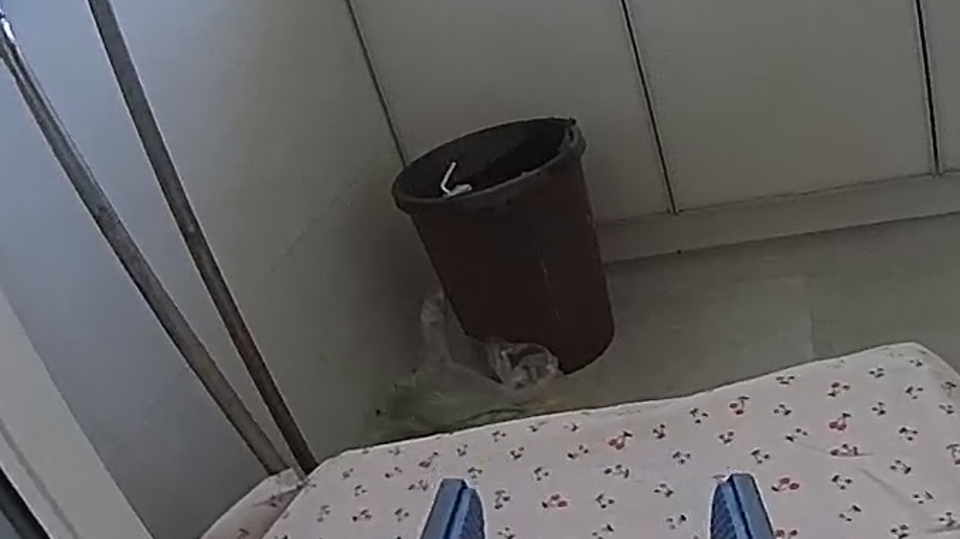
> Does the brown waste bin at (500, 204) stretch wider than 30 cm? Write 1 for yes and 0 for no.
0
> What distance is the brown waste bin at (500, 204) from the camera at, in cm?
104.5
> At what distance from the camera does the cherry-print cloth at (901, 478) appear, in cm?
51.1
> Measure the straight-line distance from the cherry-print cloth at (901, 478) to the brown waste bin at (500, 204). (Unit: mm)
655
